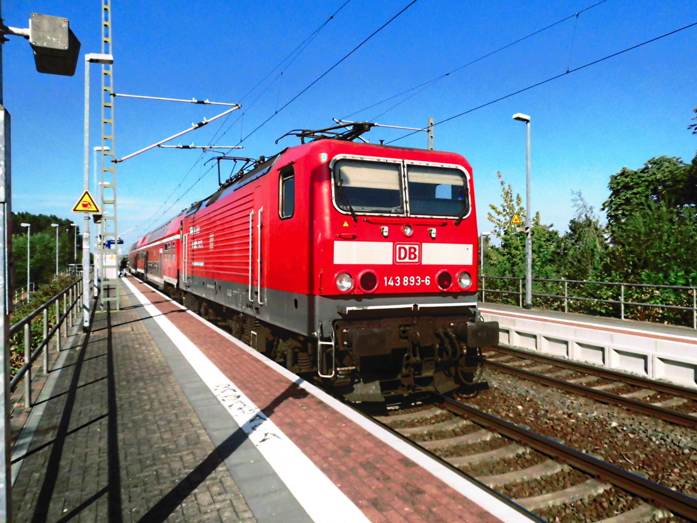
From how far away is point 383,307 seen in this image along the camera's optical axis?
6566 millimetres

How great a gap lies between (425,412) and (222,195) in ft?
25.1

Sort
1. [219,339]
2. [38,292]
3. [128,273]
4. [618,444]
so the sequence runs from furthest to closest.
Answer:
[128,273], [38,292], [219,339], [618,444]

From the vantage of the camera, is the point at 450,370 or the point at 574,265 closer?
the point at 450,370

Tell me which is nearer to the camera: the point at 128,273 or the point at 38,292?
the point at 38,292

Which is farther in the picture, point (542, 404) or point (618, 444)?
point (542, 404)

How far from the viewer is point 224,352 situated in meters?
9.67

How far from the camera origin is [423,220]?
696 centimetres

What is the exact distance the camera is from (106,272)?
17.4 metres

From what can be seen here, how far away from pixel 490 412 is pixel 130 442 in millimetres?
4528

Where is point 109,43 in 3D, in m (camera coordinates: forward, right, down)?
(17.14, -8.13, -7.44)

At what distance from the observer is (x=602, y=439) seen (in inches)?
236

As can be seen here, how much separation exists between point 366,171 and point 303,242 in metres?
1.28

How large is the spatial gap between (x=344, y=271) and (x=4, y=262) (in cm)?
425

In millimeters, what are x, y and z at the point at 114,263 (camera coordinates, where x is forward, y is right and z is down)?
(17136, -7904, 46)

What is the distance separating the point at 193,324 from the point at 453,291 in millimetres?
9052

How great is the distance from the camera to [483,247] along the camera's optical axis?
68.7 feet

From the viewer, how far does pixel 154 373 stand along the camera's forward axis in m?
8.16

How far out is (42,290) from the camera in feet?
99.7

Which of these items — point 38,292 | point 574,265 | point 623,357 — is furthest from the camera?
point 38,292

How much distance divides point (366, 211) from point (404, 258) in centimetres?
83

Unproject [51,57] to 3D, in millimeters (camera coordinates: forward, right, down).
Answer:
(2809, -1650, -1136)

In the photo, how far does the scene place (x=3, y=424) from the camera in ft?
7.98
